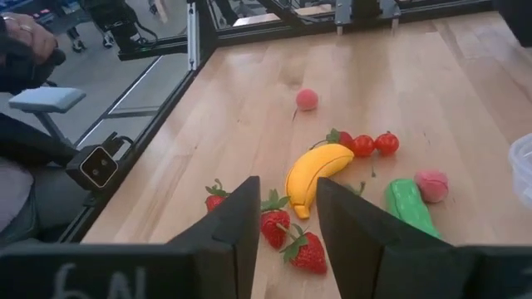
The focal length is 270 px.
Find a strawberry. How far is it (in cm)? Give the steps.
Position in the image: (274, 217)
Endpoints: (275, 189), (275, 247)
Span in the image = 247 - 189 = 58 px
True span: about 5.5 cm
Distance = focal length * true span / span in the image = 270 * 5.5 / 58 = 25.6 cm
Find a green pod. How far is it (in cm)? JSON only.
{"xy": [405, 204], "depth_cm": 23.8}
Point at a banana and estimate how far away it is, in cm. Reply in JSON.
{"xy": [326, 159], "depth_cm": 29.5}
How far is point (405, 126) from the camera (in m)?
0.343
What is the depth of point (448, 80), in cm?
39.0
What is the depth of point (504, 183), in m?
0.259
